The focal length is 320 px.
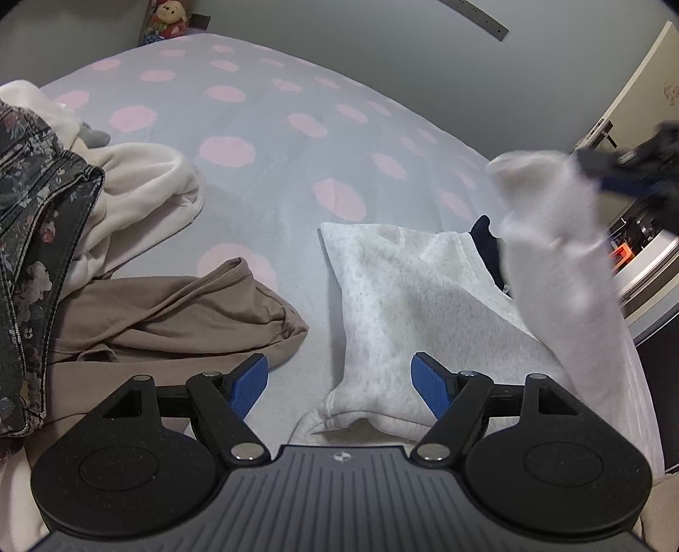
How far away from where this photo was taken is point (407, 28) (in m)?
1.178

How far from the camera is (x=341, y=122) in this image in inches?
20.99

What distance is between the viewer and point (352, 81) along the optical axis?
806mm

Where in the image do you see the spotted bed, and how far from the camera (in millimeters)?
(263, 127), 406 millimeters

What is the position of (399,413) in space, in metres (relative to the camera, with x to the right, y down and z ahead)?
(0.040, 0.087, 0.199)

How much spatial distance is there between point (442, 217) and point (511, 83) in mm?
1484

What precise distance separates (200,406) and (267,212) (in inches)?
9.92

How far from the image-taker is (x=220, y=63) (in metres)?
0.523

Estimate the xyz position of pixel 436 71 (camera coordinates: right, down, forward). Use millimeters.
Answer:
(504, -1109, 1317)

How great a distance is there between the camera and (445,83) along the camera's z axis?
4.442 ft

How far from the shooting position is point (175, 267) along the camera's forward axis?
22.2 centimetres

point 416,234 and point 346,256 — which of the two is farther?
point 416,234

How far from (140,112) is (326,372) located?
40.3 centimetres

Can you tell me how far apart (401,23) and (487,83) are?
0.557 m

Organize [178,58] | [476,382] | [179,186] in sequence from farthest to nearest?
[178,58]
[179,186]
[476,382]

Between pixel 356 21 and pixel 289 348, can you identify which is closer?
pixel 289 348

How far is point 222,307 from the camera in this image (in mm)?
216

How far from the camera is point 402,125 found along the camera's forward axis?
70.9 centimetres
